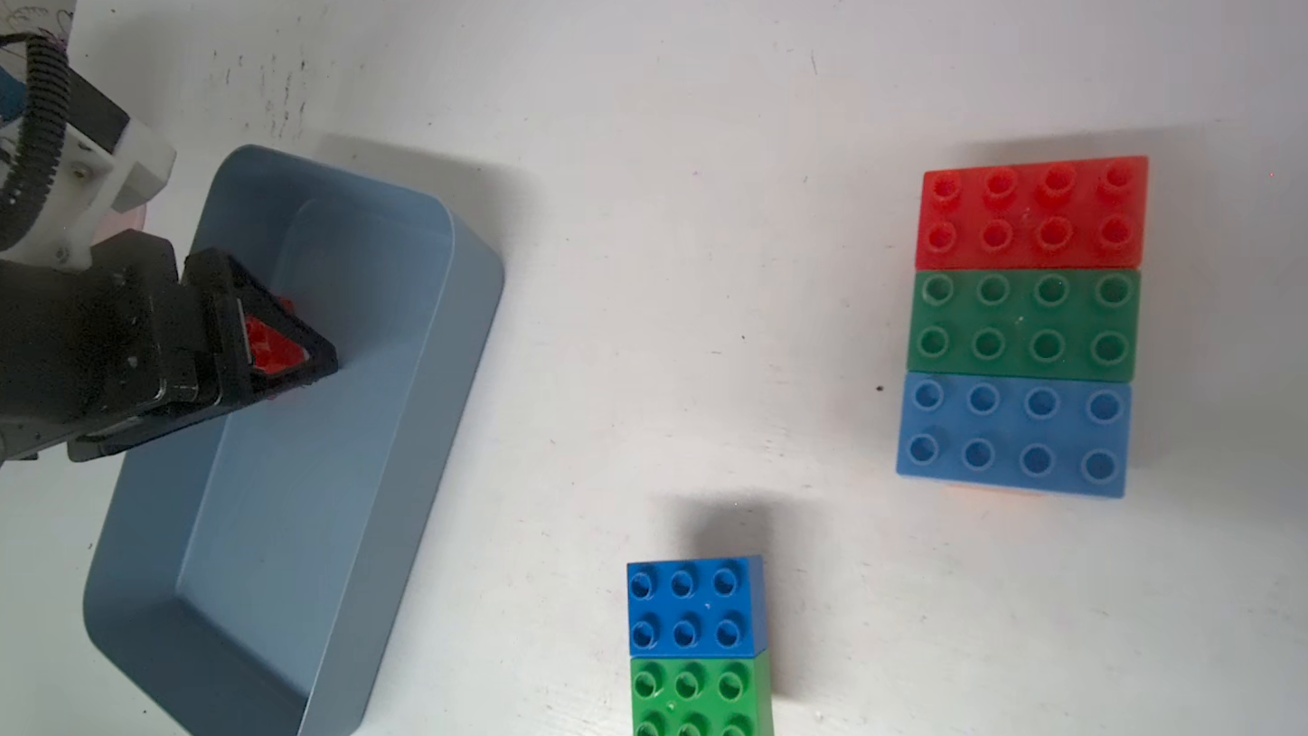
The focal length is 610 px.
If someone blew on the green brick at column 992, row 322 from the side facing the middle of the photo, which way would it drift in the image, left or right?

right

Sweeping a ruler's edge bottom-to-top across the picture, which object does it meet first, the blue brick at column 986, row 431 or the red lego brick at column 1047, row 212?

the blue brick

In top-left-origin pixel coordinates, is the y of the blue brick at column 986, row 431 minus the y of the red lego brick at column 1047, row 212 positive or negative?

positive

